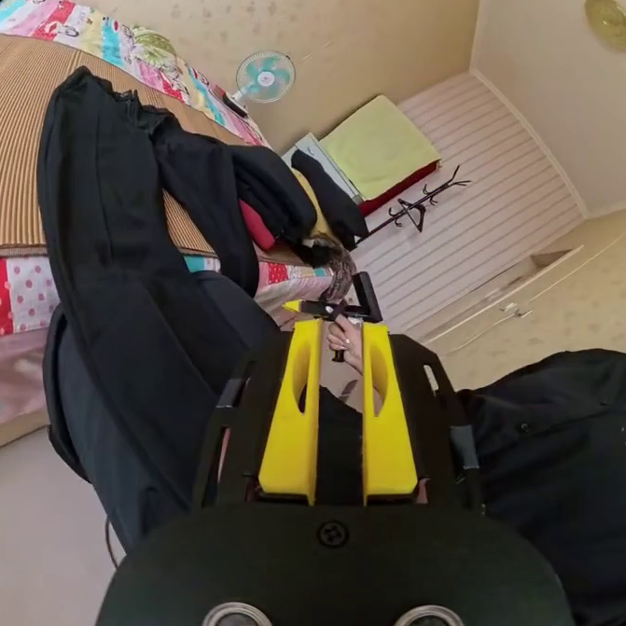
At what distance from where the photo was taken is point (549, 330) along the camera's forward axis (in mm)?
850

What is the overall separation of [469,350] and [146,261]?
1.482 m

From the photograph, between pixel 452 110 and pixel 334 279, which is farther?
pixel 452 110

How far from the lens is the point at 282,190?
2.178 feet

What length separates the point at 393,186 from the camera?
7.622ft

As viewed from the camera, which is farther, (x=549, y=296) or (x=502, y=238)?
(x=502, y=238)

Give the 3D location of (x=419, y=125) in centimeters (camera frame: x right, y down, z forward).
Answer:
(109.7, -209.3, 234.5)

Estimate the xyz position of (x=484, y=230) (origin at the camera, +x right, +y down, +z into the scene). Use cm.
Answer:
(177.5, -89.9, 233.3)

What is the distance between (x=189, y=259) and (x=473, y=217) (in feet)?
9.244

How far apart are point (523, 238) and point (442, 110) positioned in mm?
1687

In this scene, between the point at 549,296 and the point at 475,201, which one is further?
the point at 475,201

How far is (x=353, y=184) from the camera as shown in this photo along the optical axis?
2.441m

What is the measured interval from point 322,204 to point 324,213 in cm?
3.2

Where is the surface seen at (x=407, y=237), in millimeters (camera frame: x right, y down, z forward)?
(989, -820, 2643)

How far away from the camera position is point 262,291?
2.386 ft

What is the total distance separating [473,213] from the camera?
2342mm

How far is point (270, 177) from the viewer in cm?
64.5

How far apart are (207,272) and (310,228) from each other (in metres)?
0.384

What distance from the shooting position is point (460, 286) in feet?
8.332

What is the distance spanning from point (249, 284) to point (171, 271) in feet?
0.890

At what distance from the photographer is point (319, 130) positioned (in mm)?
2383
